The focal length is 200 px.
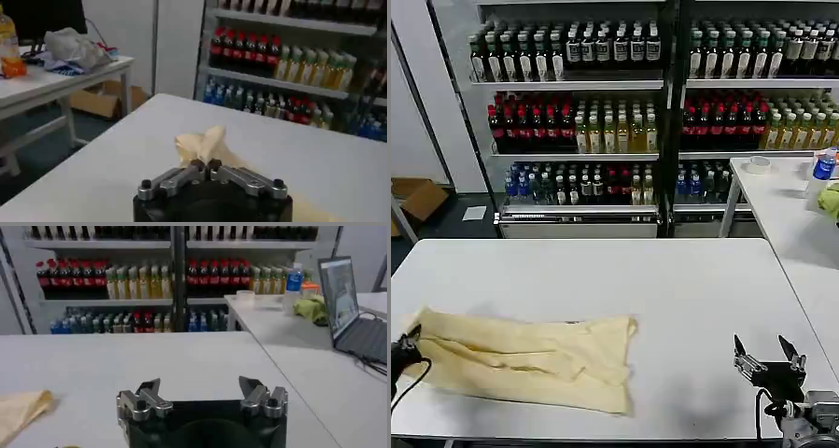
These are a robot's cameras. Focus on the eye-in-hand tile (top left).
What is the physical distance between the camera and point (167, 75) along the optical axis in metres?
2.134

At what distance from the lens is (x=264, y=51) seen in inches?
48.80

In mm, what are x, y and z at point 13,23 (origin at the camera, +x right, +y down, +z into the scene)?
(-574, -285, 631)

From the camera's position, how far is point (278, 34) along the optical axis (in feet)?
4.681

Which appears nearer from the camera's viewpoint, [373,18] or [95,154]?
[95,154]

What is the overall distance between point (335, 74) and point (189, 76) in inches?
50.51

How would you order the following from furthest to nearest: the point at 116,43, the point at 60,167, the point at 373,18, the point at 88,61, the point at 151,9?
the point at 116,43, the point at 151,9, the point at 373,18, the point at 88,61, the point at 60,167

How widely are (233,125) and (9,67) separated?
734 mm

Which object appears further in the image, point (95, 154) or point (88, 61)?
point (88, 61)

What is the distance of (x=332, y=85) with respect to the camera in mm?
1203

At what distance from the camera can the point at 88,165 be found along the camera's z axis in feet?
1.114

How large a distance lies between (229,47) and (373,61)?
76.7 cm

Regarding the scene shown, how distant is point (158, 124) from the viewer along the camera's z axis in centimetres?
49.3

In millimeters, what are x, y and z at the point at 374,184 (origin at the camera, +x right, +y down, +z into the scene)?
(348, 137, 383)

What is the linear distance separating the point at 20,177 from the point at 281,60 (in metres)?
1.733

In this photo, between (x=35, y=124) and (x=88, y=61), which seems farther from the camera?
(x=35, y=124)

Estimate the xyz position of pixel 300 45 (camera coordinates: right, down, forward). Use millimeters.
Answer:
(766, -490, 1424)

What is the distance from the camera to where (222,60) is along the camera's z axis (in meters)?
1.336

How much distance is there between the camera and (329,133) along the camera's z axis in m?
0.551

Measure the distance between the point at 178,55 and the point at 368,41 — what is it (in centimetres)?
146.4

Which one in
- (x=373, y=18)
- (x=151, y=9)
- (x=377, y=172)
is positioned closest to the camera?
(x=377, y=172)

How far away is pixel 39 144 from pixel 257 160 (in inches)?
65.50

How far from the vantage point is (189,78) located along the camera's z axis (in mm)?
2088
